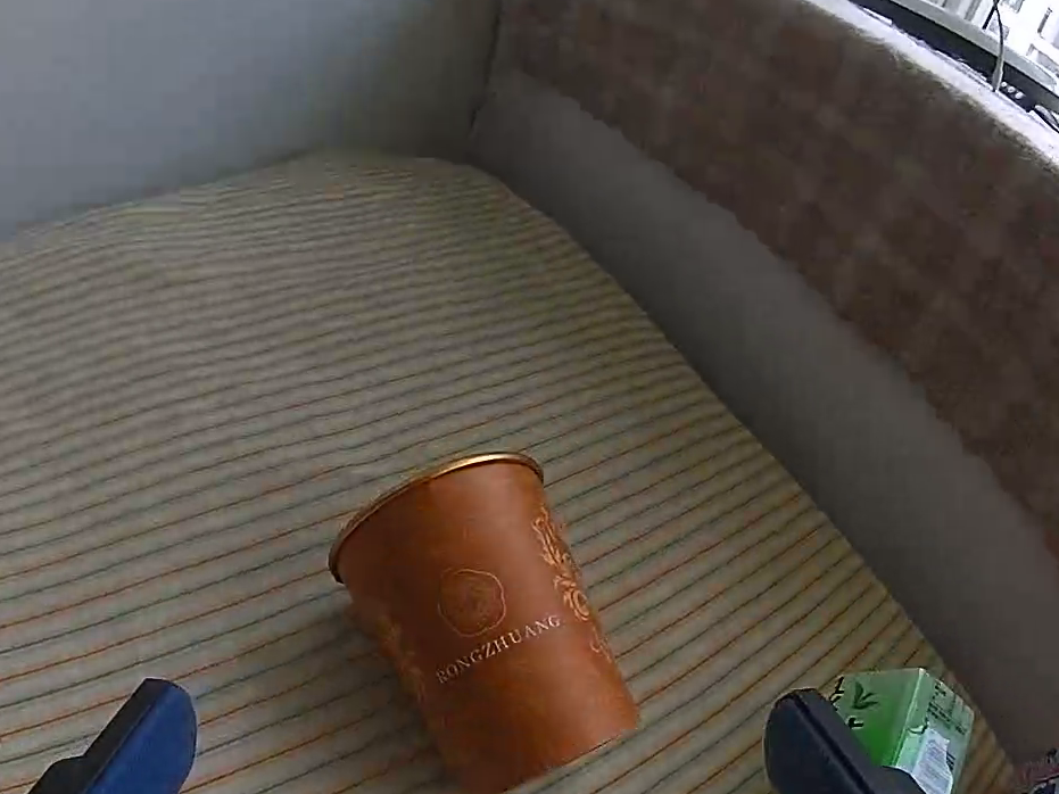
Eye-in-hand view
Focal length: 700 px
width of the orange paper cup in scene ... 0.056 meters
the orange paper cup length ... 0.083 meters
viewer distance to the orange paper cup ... 0.178 meters
